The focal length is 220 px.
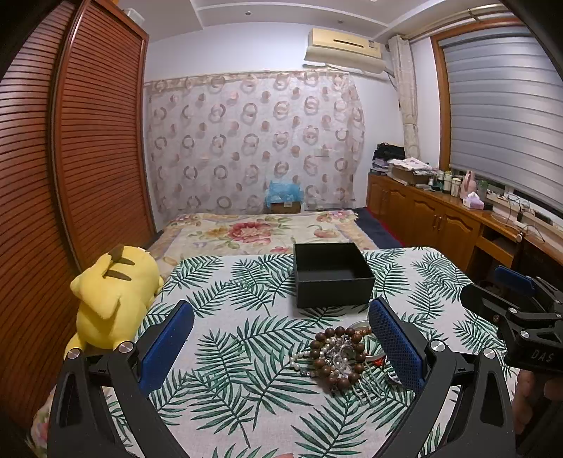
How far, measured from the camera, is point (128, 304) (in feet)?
1.613

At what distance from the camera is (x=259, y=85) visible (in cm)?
177.1

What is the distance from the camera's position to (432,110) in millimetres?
1475

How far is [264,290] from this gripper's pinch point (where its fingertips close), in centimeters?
27.1

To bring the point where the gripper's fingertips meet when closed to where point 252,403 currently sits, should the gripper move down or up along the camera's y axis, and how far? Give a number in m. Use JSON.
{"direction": "down", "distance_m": 0.153}

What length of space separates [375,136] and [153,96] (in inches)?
97.89

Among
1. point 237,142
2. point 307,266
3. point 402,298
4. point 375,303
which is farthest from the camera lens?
point 237,142

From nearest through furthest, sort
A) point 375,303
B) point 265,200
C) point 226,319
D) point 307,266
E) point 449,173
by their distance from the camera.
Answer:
point 375,303 < point 226,319 < point 307,266 < point 449,173 < point 265,200

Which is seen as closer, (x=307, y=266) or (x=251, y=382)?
(x=251, y=382)

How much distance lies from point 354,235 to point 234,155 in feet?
4.746

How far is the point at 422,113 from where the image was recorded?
162.8 cm

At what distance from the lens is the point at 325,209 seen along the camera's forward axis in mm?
2326

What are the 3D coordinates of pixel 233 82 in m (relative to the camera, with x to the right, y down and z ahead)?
(-0.483, -1.574, 1.720)

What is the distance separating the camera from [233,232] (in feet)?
4.384

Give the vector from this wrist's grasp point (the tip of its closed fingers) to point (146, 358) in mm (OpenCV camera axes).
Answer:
(-51, 10, -69)

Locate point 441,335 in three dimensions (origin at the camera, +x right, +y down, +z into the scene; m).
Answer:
(0.258, 0.154, 0.253)

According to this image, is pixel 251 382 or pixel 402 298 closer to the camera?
pixel 251 382

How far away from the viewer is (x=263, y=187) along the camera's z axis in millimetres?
2226

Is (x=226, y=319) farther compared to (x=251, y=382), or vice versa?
(x=226, y=319)

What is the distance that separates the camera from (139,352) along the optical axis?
6.3 centimetres

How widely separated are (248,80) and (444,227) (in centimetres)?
218.8

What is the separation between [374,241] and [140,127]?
1.594 m

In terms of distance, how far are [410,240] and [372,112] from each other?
1490mm

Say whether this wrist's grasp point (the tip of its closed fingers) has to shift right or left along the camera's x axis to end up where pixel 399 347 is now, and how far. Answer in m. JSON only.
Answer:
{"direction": "right", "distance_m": 0.050}

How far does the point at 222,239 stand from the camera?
48.72 inches

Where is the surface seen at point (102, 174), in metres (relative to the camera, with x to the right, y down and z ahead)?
(-0.823, -0.301, 0.710)

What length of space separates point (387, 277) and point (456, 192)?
1.604 m
